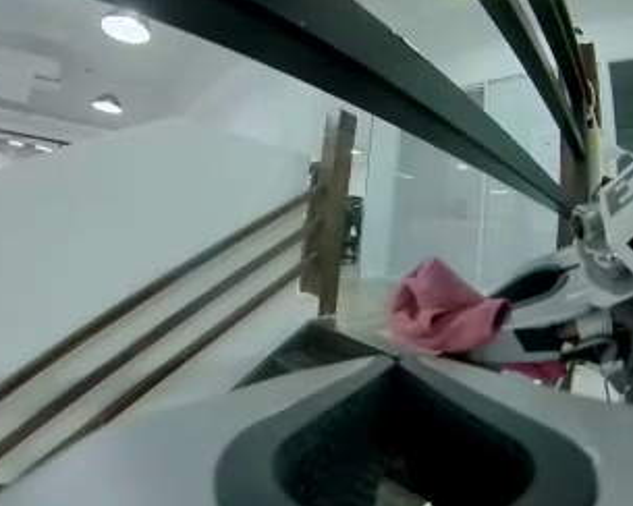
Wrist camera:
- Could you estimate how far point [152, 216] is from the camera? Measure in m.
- Depth: 1.24 metres.
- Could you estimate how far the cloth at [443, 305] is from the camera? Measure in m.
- Depth: 0.19 metres.
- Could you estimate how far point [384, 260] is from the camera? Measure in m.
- Depth: 3.42 metres.
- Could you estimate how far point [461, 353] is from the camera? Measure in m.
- Depth: 0.18 metres.
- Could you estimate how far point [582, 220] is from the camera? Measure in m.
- Depth: 0.15 metres.
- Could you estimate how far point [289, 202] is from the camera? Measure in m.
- Depth: 1.56 metres.
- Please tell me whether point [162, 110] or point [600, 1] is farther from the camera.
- The farther one is point [162, 110].
